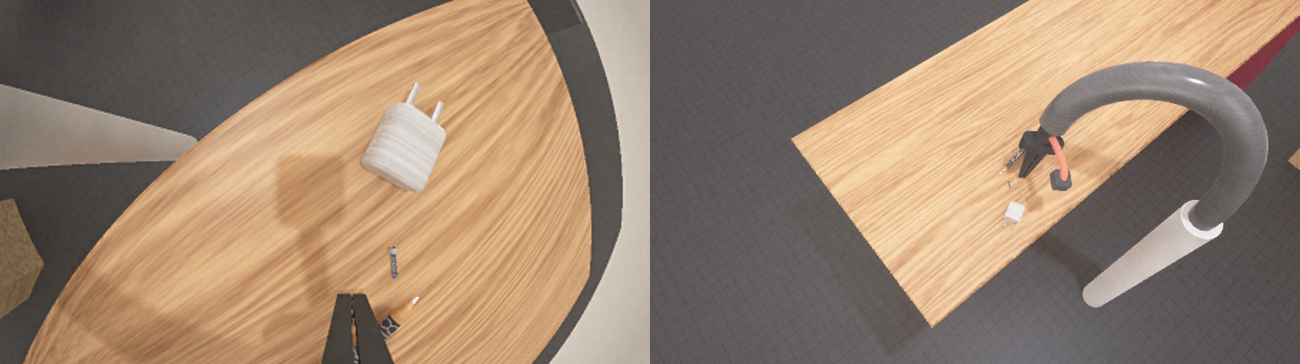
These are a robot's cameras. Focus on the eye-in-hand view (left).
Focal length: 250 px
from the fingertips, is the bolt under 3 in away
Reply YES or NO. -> YES.
